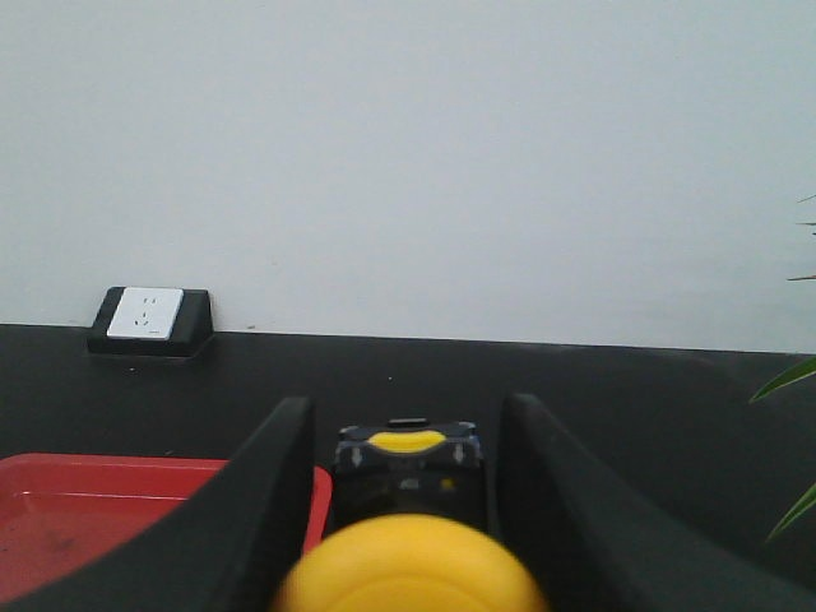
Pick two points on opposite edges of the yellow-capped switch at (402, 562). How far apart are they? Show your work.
Real size ≈ 3.2 cm
Edge pixels: (297, 562), (520, 562)
Apparent size = 520 - 297 = 223 px
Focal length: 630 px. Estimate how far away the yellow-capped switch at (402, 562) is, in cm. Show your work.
Distance from the camera = focal length · real size / apparent size = 630 · 3.2 / 223 = 9.0 cm
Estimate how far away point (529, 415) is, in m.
0.108
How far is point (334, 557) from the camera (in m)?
0.086
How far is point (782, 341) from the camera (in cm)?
93.7
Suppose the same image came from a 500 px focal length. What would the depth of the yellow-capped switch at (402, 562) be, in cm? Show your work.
Distance from the camera = focal length · real size / apparent size = 500 · 3.2 / 223 = 7.2 cm
